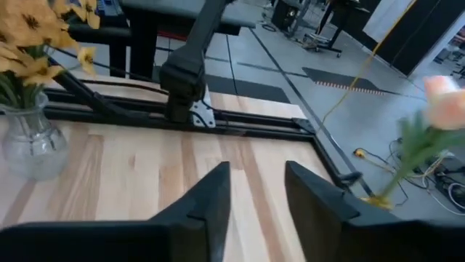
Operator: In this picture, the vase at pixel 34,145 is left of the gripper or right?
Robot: Left
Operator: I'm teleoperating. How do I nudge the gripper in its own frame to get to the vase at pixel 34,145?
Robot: 11.3 inches left / 2.8 inches down / 7.6 inches forward
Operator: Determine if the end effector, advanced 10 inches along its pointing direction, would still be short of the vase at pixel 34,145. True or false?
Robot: False
